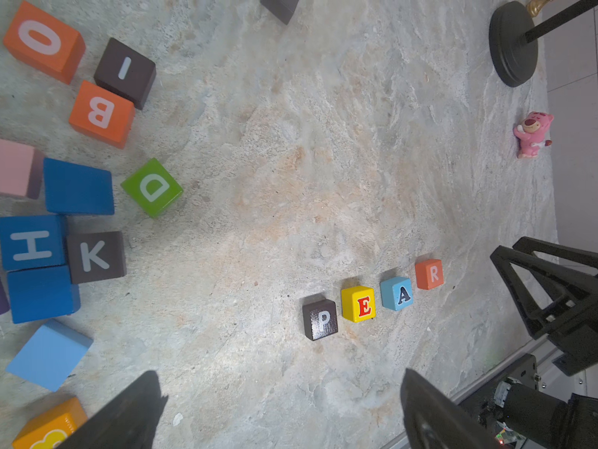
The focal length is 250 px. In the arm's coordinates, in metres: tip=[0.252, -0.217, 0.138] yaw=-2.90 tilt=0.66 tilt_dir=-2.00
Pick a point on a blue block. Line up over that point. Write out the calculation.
Blue block: at (47, 359)
Where the gripper would land: (216, 305)
Gap right in the image ≈ -0.104 m
Gap up in the image ≈ -0.018 m
Image right, in the arm's axes = (cos(yaw), sin(yaw)) = (cos(-2.90), sin(-2.90)) = (-0.971, -0.239)
Image up, in the arm's axes = (-sin(yaw), cos(yaw)) = (0.239, -0.971)
Move = gap right × image right + gap up × image up = -0.104 × (-0.971, -0.239) + (-0.018) × (0.239, -0.971) = (0.097, 0.042) m
Goal = tip + move = (0.252, -0.217) + (0.097, 0.042) = (0.349, -0.175) m
Length of the move = √(0.097² + 0.042²) = 0.106 m
Lined up already (within 0.02 m)? 0.106 ≥ 0.02, so no
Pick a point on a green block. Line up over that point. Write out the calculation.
Green block: at (151, 186)
Where the gripper would land: (216, 305)
Gap right in the image ≈ -0.048 m
Gap up in the image ≈ 0.086 m
Image right, in the arm's axes = (cos(yaw), sin(yaw)) = (cos(-2.90), sin(-2.90)) = (-0.971, -0.239)
Image up, in the arm's axes = (-sin(yaw), cos(yaw)) = (0.239, -0.971)
Move = gap right × image right + gap up × image up = -0.048 × (-0.971, -0.239) + 0.086 × (0.239, -0.971) = (0.067, -0.072) m
Goal = tip + move = (0.252, -0.217) + (0.067, -0.072) = (0.319, -0.289) m
Length of the move = √(0.067² + (-0.072)²) = 0.098 m
Lined up already (within 0.02 m)? 0.098 ≥ 0.02, so no
